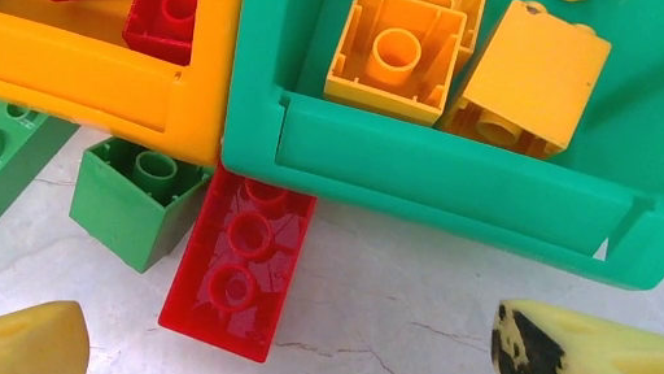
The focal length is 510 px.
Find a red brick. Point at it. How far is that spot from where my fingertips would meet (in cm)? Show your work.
Where the fingertips would meet: pixel (288, 327), depth ≈ 9.3 cm
Red brick: pixel (237, 265), depth ≈ 14.6 cm
Ahead = object depth - fingertip depth = 14.6 - 9.3 = 5.3 cm
Right of the fingertips ≈ -1.4 cm
Down from the fingertips ≈ 0.2 cm
Distance = √(ahead² + right² + down²) = √(5.3² + (-1.4)² + 0.2²) = 5.5 cm
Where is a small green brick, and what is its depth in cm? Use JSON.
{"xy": [138, 199], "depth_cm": 14.5}
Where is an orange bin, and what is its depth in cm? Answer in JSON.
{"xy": [42, 61], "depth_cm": 14.6}
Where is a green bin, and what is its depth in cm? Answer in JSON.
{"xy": [429, 160], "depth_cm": 13.2}
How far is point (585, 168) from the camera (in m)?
0.164
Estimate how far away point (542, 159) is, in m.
0.151
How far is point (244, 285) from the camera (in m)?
0.145
